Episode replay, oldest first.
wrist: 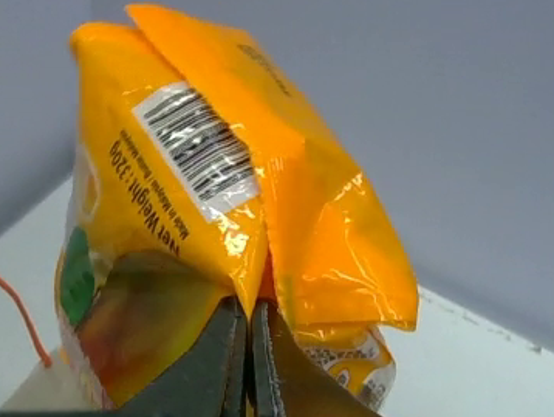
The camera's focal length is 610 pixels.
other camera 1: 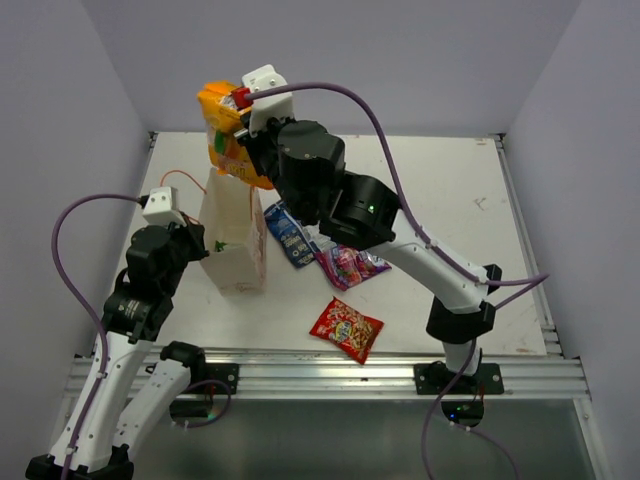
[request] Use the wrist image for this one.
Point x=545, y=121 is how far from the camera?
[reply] Roughly 0.619 m
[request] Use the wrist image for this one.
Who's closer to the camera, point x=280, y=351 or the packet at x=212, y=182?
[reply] Point x=280, y=351
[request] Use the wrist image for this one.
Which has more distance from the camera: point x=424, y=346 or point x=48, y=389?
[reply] Point x=424, y=346
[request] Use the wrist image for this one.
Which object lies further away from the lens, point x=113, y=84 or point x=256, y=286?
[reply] Point x=113, y=84
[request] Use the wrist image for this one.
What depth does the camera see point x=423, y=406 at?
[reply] Roughly 0.689 m
